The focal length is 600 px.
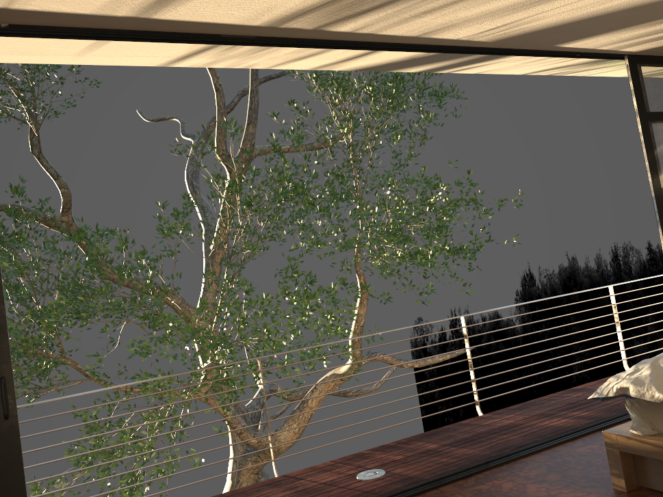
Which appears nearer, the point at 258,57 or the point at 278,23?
the point at 278,23

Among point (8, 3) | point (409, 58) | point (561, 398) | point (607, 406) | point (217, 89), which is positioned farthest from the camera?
point (217, 89)

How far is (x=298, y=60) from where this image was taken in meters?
3.78

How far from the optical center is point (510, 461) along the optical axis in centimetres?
343

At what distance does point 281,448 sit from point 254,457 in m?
0.63

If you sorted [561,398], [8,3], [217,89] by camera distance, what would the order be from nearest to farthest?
[8,3] → [561,398] → [217,89]

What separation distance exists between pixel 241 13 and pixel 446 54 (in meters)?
1.62

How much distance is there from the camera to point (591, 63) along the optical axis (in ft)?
14.8

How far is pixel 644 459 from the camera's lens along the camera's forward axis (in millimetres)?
2715

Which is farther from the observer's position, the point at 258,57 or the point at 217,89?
the point at 217,89

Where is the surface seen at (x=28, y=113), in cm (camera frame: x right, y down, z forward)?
(-443, -198, 909)

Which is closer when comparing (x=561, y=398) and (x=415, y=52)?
(x=415, y=52)

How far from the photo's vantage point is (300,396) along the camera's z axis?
13.6 meters

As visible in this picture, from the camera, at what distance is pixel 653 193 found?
420 cm

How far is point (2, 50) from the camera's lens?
314 centimetres

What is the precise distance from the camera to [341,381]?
10768 mm

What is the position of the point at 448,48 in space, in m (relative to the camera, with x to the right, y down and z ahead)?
(0.72, -1.23, 3.66)

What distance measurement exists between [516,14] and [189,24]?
1.65 metres

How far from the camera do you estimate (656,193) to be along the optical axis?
165 inches

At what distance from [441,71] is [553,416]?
104 inches

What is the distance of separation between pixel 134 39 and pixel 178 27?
0.24m

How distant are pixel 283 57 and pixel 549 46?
5.67 ft

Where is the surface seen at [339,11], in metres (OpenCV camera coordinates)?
(0.04, -1.11, 2.83)
